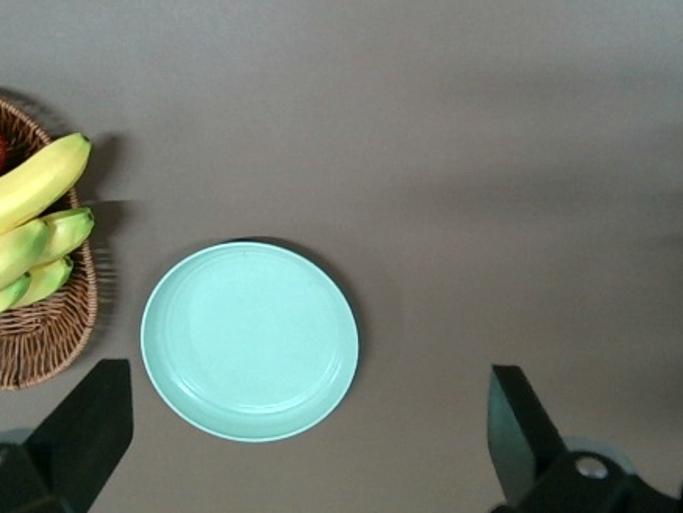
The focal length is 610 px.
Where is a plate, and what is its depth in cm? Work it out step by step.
Position in the image: (249, 338)
Opposite edges: (141, 340), (357, 340)
Apparent size = 357 − 141 = 216 px
Actual size ≈ 19.9 cm
Distance = focal length × actual size / apparent size = 610 × 19.9 / 216 = 56.2 cm
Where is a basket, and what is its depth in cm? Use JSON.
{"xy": [10, 351], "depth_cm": 56.6}
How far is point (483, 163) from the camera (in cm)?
53.7
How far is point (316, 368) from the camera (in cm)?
57.4
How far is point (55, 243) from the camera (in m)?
0.489
